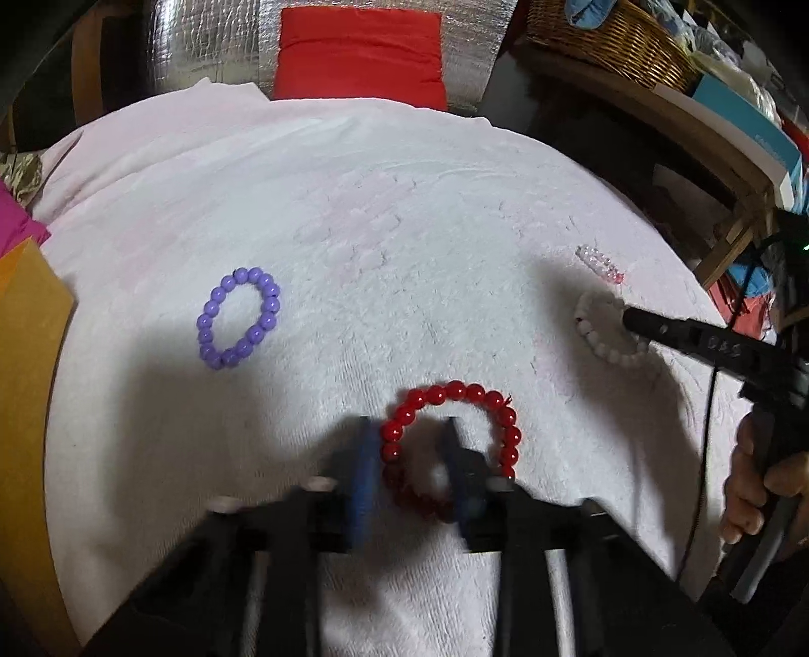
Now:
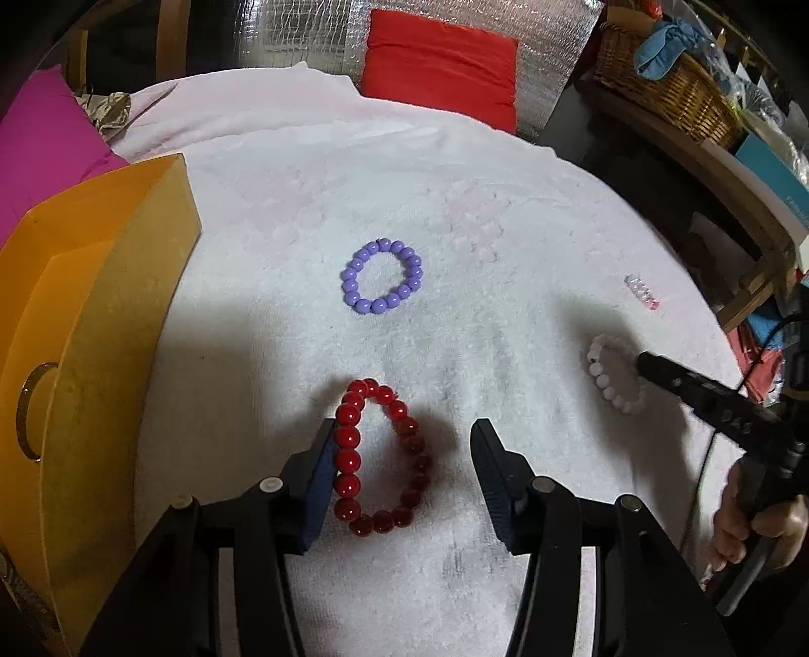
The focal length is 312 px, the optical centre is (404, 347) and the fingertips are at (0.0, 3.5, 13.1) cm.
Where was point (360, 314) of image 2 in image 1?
[215, 369]
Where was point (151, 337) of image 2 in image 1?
[37, 433]
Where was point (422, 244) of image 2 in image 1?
[288, 264]
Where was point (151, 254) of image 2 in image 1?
[18, 350]
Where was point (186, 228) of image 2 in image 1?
[54, 308]
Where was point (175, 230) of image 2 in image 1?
[42, 315]
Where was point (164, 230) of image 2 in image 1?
[29, 320]
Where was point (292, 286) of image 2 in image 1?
[147, 349]
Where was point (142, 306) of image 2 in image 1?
[20, 406]
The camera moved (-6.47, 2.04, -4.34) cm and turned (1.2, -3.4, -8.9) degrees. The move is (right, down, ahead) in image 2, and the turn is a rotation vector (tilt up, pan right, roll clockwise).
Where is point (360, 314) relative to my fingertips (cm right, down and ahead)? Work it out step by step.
Match in image 1: (215, 369)
Lens distortion: too large to triangulate
Depth by eye ≈ 17.6 cm
Right of the camera = (x - centre x) × depth / focal length = (360 - 404) × 17.6 / 312 = -2.5 cm
Down from the camera = (y - centre y) × depth / focal length = (314 - 347) × 17.6 / 312 = -1.9 cm
Offset = (right, down, depth) - fingertips = (-2.5, -1.9, 17.6) - (0.0, 3.5, 13.1) = (-2.5, -5.4, 4.5) cm
Would the fingertips close on that exact spot? no
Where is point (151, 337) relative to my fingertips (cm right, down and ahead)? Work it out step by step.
Match in image 1: (37, 433)
Lens distortion: too large to triangulate
Depth by eye ≈ 12.4 cm
Right of the camera ≈ -13.3 cm
Down from the camera ≈ -0.5 cm
Offset = (right, down, depth) - fingertips = (-13.3, -0.5, 12.4) - (0.0, 3.5, 13.1) = (-13.3, -4.0, -0.7) cm
Would the fingertips close on that exact spot? no
